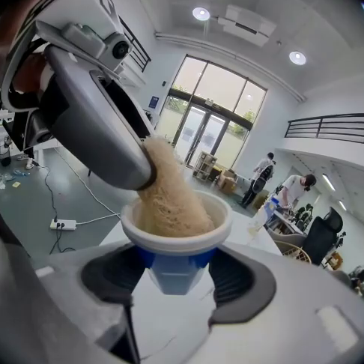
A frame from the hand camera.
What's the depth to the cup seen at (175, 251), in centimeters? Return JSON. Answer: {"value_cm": 4}
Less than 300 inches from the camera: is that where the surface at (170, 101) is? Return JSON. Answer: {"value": true}
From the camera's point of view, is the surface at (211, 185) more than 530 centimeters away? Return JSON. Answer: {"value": false}
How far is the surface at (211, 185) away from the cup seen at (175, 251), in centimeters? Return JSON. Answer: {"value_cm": 379}
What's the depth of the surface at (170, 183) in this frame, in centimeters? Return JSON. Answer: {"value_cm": 6}
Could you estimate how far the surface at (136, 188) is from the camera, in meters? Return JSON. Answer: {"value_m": 0.06}
